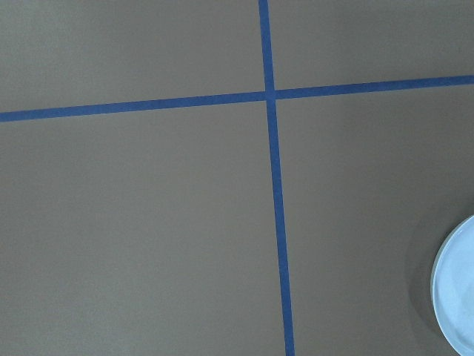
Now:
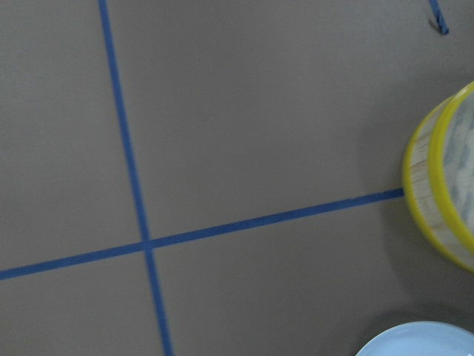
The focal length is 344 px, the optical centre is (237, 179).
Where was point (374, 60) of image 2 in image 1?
out of view
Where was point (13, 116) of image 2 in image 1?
out of view
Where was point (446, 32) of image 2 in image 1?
out of view
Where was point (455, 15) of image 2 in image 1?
out of view
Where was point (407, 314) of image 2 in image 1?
out of view
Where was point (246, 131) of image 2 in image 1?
out of view
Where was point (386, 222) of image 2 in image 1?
out of view
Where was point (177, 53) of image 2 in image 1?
out of view
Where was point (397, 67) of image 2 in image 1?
out of view
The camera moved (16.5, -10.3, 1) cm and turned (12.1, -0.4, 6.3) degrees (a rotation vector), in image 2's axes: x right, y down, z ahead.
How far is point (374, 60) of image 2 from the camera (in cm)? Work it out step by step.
Same point in image 1: out of view, so can't triangulate
Depth by eye ≈ 40.2 cm
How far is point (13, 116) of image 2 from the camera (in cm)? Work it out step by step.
Same point in image 1: out of view, so can't triangulate
Depth by eye ≈ 40.1 cm
